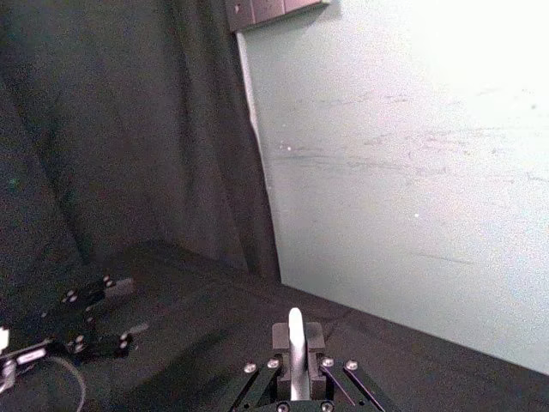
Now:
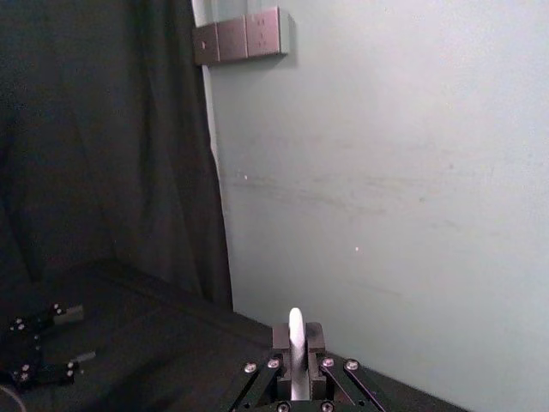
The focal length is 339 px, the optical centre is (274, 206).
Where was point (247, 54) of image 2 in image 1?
[284, 10]
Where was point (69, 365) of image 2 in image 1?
[122, 337]
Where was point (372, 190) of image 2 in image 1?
[433, 147]
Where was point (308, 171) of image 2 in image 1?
[357, 133]
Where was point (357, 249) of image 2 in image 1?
[416, 215]
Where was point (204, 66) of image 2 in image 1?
[239, 33]
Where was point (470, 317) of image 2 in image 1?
out of view
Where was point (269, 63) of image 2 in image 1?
[309, 18]
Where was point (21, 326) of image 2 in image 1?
[72, 298]
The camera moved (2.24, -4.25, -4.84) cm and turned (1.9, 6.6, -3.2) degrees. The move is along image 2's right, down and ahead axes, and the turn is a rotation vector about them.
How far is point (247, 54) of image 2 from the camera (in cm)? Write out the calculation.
Same point in image 1: (284, 10)
Lens distortion: small
With the camera's turn undone = (284, 10) rotated by (-1.9, -6.6, 3.2) degrees = (256, 24)
Disparity in y = 24 − 54 = -30 px
Pixels from centre = 24 − 206 = -182 px
Depth = (focal length × move down − pixels from centre × move ahead) ÷ disparity = (339 × (-4.25) − (-182) × (-4.84)) ÷ (-30) = (-1440.75 − 880.88) ÷ (-30) = -2321.63 ÷ (-30) = 77.4 cm
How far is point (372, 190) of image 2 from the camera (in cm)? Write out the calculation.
Same point in image 1: (433, 147)
Lens distortion: small
With the camera's turn undone = (433, 147) rotated by (-1.9, -6.6, 3.2) degrees = (390, 168)
Disparity in y = 168 − 190 = -22 px
Pixels from centre = 168 − 206 = -38 px
Depth = (focal length × move down − pixels from centre × move ahead) ÷ disparity = (339 × (-4.25) − (-38) × (-4.84)) ÷ (-22) = (-1440.75 − 183.92) ÷ (-22) = -1624.67 ÷ (-22) = 73.8 cm
